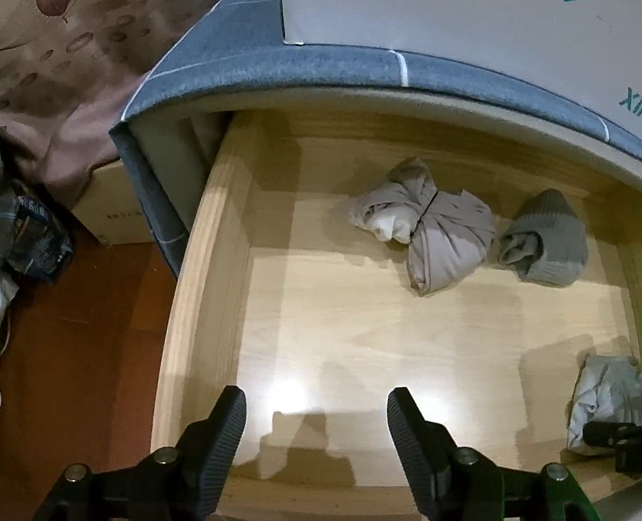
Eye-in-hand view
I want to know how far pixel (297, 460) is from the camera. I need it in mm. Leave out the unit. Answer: 175
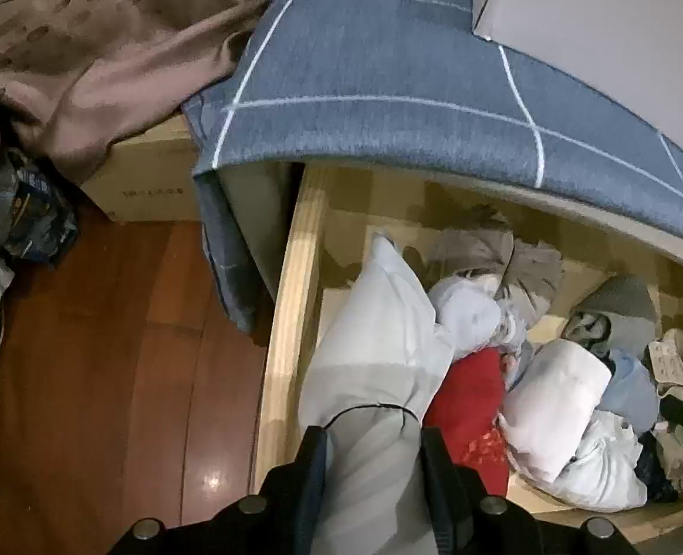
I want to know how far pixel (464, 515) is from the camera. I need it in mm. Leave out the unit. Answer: 63
